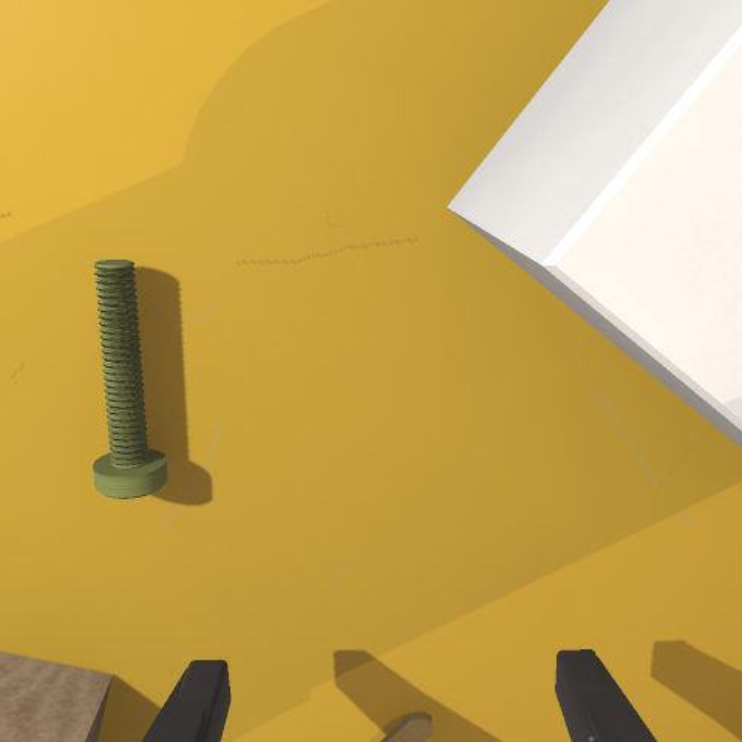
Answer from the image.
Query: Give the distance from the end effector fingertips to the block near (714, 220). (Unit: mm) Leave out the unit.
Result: 109
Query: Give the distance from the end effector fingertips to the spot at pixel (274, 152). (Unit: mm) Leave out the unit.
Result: 108
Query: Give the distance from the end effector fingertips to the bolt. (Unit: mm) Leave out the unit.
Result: 80
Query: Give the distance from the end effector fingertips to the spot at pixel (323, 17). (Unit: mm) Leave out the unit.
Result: 131
